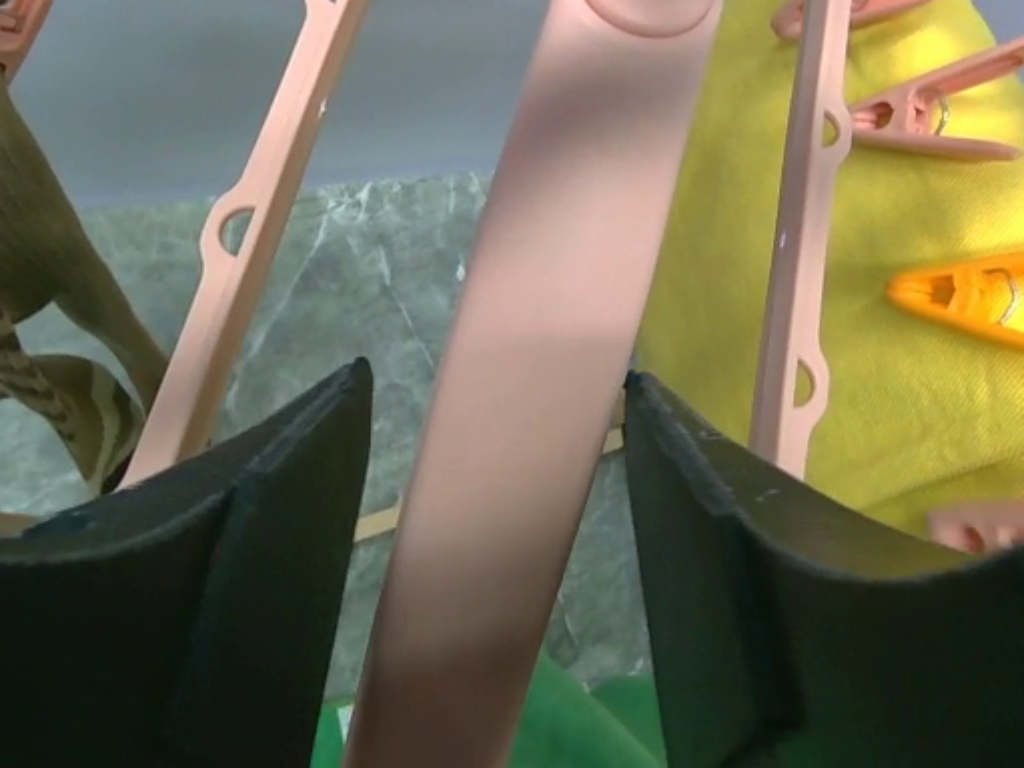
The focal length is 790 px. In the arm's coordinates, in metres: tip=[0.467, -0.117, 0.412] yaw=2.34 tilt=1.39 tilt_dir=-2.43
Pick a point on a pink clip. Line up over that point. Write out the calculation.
Pink clip: at (894, 121)
Spot straight below the gripper: (497, 385)
Error right in the picture: about 0.137 m
Error up in the picture: about 0.117 m
Picture right, in the arm's axes = (cos(yaw), sin(yaw)) = (cos(2.34), sin(2.34)) = (-0.696, 0.718)
Picture up, in the arm's axes = (-sin(yaw), cos(yaw)) = (-0.718, -0.696)
Move = error right * picture right + error up * picture up = 0.137 * (-0.696, 0.718) + 0.117 * (-0.718, -0.696) = (-0.179, 0.017) m
New position = tip + move = (0.467, -0.117) + (-0.179, 0.017) = (0.288, -0.100) m
Distance to move = sqrt((-0.179)^2 + 0.017^2) = 0.180 m
Lined up already (within 0.02 m)? 0.180 >= 0.02, so no
